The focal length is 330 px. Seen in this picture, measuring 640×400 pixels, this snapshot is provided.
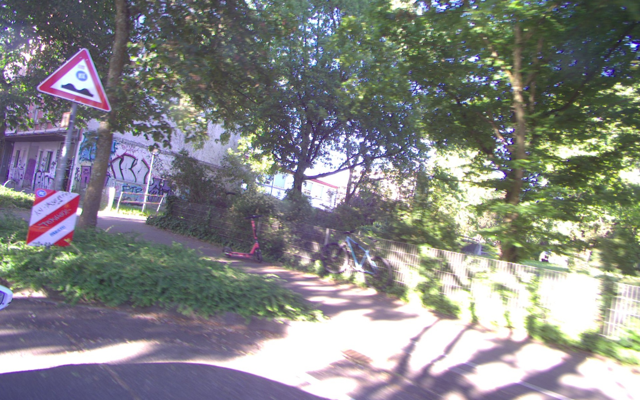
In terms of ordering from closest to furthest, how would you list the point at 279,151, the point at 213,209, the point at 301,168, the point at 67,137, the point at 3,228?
the point at 3,228
the point at 213,209
the point at 279,151
the point at 301,168
the point at 67,137

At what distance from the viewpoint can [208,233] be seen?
11.1 meters

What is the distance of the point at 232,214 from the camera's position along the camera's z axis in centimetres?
1046

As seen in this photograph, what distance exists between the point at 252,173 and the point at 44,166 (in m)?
13.8

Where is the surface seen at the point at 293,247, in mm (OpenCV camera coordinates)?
(-784, 1047, 9357)

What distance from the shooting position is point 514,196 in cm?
764

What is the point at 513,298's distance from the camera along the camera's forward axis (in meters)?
6.92

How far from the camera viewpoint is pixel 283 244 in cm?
909

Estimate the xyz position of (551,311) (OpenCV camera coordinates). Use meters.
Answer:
(4.47, 1.92, 6.39)

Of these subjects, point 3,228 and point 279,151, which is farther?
point 279,151

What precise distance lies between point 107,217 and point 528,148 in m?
15.7

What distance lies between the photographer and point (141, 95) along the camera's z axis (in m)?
5.73

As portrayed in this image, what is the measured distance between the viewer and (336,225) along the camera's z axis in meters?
10.4

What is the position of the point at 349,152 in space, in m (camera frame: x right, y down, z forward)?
(1.67, -3.27, 19.65)

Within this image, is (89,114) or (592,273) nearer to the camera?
(592,273)

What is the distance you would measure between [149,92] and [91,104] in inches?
30.8

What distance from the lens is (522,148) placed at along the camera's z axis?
7.23m

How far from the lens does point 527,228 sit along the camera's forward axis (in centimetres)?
771

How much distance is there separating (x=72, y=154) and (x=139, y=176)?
14.3 feet

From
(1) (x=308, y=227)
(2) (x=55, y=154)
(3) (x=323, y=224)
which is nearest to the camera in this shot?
(1) (x=308, y=227)

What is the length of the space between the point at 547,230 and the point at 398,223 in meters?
3.37

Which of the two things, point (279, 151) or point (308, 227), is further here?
point (279, 151)

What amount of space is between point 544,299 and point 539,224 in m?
1.71
